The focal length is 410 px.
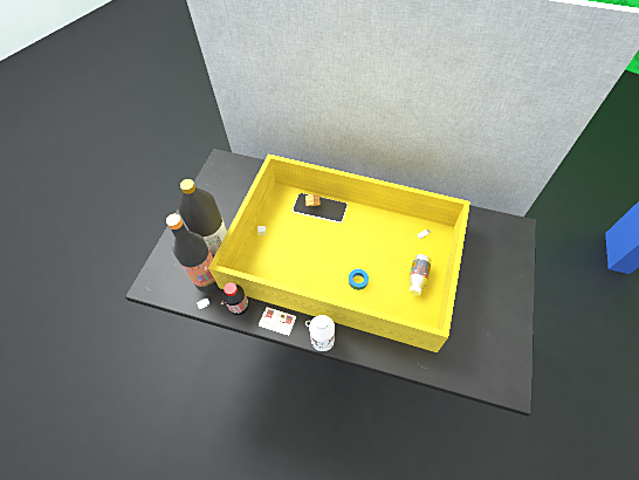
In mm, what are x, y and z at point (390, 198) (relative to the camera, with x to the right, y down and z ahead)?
(209, -122, 1207)

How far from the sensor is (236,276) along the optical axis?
103.4cm

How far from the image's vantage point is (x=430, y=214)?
121.2 cm

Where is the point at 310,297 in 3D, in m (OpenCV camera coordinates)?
(-0.021, 0.139, 0.997)

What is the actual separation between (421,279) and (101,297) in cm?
159.2

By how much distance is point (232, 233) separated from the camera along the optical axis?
1100 millimetres

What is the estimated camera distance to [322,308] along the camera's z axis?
3.385 feet

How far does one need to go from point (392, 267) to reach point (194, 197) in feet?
1.84

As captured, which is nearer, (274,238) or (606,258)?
(274,238)

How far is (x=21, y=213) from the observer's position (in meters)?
2.26

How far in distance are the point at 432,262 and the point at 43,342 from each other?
1.75 meters

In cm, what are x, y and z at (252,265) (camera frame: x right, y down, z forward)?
(-19.0, 7.1, 118.0)

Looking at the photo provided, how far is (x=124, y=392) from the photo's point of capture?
5.801 ft

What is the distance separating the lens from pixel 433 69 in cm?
104.3

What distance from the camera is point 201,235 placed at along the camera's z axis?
1.05m

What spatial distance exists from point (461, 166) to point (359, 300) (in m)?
0.55

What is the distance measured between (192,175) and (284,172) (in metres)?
1.27

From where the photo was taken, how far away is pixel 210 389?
1763 mm

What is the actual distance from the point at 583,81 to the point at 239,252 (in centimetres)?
97.4
